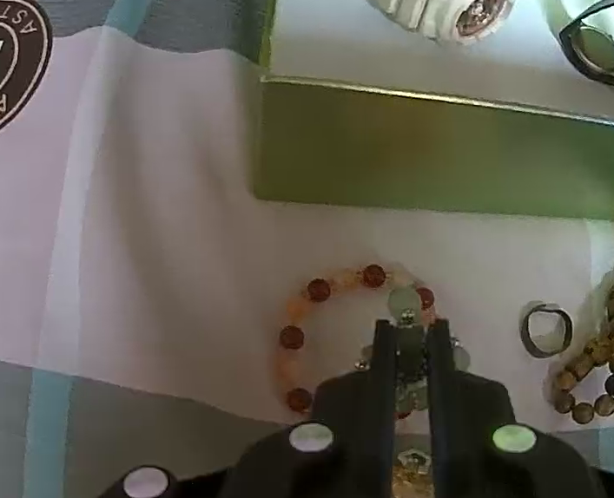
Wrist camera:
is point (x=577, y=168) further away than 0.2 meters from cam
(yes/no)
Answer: No
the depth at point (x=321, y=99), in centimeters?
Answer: Close to 12.5 centimeters.
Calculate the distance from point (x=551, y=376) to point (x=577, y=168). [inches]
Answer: Close to 3.0 inches.
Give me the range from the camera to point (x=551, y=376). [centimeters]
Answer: About 17.6 centimeters.
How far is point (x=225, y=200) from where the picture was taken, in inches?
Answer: 7.3 inches or so.
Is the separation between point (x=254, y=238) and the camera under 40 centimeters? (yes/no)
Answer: Yes
